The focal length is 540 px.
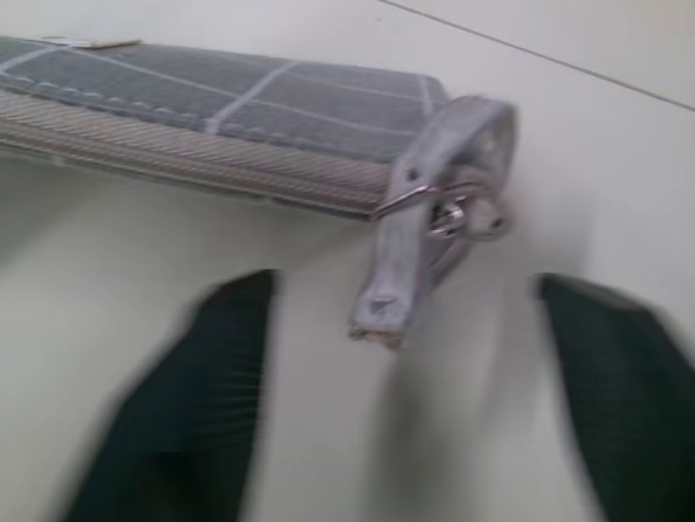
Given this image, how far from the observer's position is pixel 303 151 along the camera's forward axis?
0.102m

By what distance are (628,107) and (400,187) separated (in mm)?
147

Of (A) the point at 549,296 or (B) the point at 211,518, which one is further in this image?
(A) the point at 549,296

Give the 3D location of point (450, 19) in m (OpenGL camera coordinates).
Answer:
(0.047, 0.110, -0.243)

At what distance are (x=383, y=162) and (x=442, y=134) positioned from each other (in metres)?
0.012

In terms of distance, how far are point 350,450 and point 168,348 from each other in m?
0.060

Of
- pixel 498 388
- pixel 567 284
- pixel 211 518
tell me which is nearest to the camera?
pixel 211 518

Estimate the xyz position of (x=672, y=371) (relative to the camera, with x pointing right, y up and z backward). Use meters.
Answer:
(0.041, -0.014, -0.068)

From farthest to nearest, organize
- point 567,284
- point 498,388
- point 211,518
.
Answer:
point 498,388
point 567,284
point 211,518

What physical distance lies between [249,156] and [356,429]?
0.064 meters

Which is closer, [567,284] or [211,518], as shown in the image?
[211,518]

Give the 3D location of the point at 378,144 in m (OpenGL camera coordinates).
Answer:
(0.006, 0.023, -0.106)

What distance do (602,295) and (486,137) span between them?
1.54 inches

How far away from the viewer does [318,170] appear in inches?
3.96

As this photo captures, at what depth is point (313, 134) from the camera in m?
0.107

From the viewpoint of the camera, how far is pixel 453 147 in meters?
0.099

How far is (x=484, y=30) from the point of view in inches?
9.32

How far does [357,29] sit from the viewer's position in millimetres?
240

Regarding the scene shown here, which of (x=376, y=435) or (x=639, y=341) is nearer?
(x=639, y=341)

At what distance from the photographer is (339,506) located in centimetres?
11.2

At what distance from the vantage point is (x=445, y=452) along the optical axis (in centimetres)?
12.1

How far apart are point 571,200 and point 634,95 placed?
0.240ft

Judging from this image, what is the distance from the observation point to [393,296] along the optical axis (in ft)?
0.315
